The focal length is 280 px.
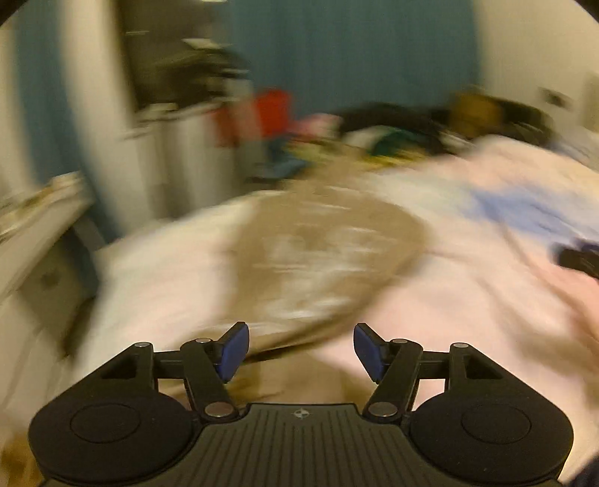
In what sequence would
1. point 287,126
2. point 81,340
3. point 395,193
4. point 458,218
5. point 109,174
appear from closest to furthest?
point 81,340 → point 458,218 → point 395,193 → point 287,126 → point 109,174

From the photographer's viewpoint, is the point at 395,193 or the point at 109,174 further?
the point at 109,174

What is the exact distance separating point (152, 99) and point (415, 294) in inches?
68.17

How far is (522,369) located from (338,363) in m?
0.19

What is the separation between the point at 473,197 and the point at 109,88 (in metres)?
1.77

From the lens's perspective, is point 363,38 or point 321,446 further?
point 363,38

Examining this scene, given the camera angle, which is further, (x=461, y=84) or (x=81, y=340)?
(x=461, y=84)

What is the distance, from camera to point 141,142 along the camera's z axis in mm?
1295

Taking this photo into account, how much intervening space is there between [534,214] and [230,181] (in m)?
1.48

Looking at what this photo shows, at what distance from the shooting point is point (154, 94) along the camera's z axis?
4.135 ft

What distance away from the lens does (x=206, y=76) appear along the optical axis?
4.209 ft

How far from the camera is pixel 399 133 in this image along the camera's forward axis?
108.3 cm

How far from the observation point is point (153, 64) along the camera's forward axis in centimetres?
115.6

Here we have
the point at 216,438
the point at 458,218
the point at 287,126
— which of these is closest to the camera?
the point at 216,438

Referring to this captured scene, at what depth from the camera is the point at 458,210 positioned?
44.6cm

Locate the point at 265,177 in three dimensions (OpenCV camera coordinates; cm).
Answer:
(-14.5, -32.0, 102.1)

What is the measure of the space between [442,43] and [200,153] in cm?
169.9

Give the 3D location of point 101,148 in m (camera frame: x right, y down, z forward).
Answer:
(-1.195, -0.665, 1.221)

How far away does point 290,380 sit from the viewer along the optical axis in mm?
228

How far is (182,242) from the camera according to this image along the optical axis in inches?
17.38

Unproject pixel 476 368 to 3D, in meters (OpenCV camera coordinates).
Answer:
(0.060, 0.037, 0.078)

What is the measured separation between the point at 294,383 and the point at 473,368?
174 millimetres

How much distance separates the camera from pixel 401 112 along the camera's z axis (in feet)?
3.55
